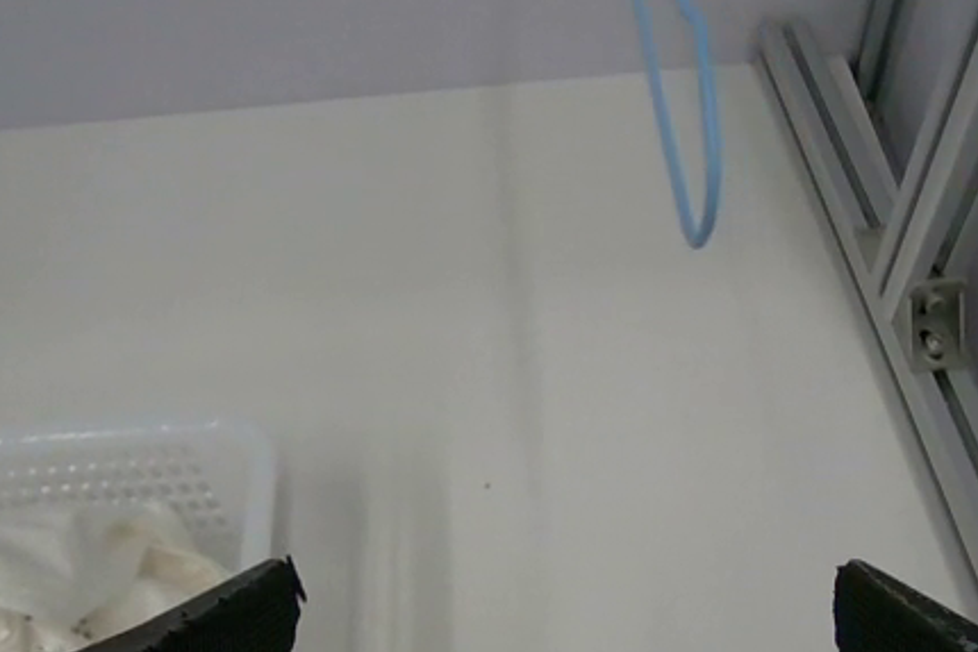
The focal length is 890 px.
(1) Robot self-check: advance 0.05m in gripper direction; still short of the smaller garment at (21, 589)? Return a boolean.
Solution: true
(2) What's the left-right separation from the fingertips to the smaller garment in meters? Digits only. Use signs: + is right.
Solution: -0.226
